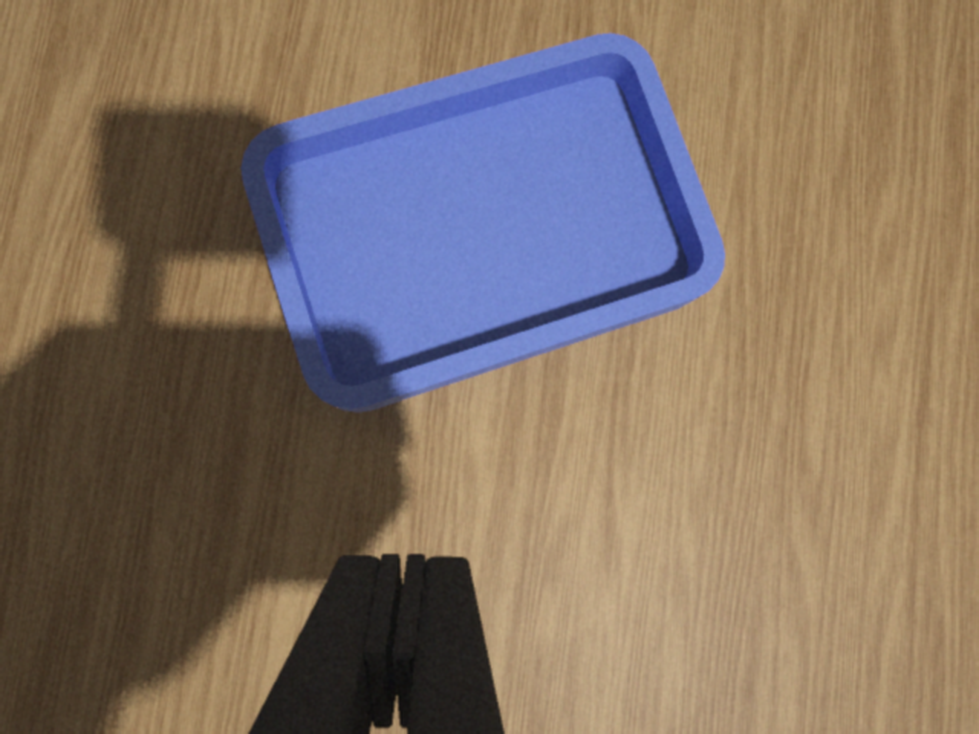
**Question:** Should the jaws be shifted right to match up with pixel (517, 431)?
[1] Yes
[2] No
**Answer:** [1]

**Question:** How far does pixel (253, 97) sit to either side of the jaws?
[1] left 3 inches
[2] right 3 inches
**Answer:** [1]

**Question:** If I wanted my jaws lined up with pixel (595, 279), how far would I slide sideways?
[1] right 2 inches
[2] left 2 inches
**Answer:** [1]

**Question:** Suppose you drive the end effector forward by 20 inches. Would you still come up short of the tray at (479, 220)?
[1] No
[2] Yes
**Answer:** [1]

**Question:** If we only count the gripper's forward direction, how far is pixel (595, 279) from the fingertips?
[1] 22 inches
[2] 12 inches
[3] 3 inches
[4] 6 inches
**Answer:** [4]

